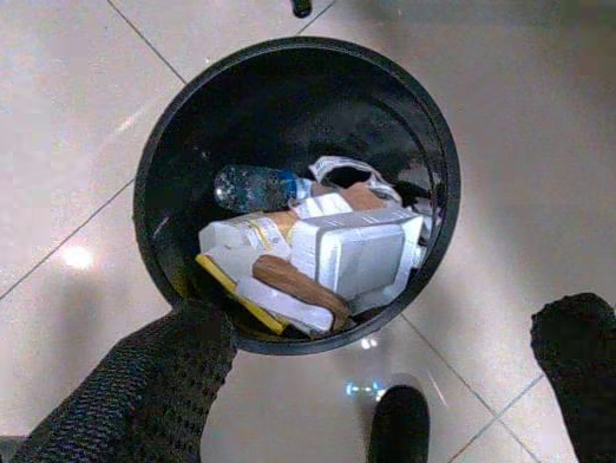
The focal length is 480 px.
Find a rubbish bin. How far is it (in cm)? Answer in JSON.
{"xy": [283, 103], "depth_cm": 49.2}
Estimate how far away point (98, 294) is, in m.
0.661
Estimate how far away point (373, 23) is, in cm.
67.6
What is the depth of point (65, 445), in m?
0.060
